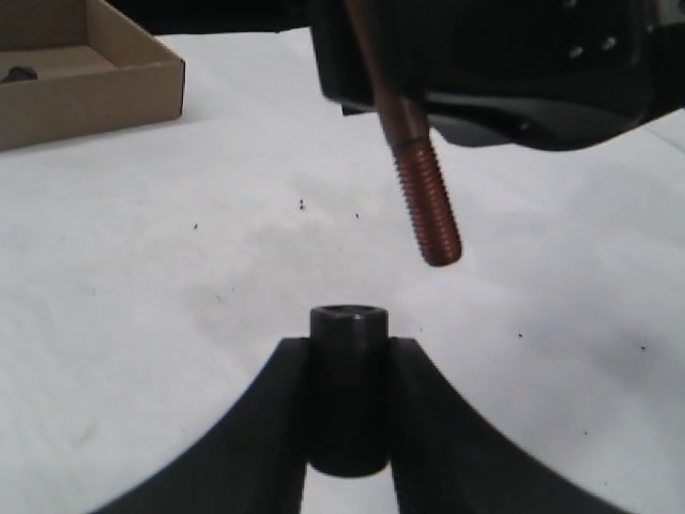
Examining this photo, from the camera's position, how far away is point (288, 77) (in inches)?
21.69

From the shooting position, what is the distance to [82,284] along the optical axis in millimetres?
282

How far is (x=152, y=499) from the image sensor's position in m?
0.062

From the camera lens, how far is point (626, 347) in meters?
0.352

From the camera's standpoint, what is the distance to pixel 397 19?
0.113 meters

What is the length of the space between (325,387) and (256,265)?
0.226 m

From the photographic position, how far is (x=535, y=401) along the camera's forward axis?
0.297 m

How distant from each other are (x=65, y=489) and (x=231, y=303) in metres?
0.117

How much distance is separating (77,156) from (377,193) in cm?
21.7

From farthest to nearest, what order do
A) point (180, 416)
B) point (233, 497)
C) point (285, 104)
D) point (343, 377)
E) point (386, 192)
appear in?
point (285, 104)
point (386, 192)
point (180, 416)
point (343, 377)
point (233, 497)

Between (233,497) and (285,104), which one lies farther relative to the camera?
(285,104)

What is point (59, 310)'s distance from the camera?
26.6cm

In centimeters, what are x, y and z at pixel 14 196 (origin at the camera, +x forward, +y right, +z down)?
(31.9, -19.6, -2.2)

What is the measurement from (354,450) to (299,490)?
1.3cm

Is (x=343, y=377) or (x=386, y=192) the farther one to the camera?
(x=386, y=192)

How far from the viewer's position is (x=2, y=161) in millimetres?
340

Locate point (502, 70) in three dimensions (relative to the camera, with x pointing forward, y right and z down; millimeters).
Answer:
(112, 34, -35)

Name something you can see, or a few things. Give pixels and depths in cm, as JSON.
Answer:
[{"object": "upright black sleeve", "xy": [348, 402], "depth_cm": 10.5}]
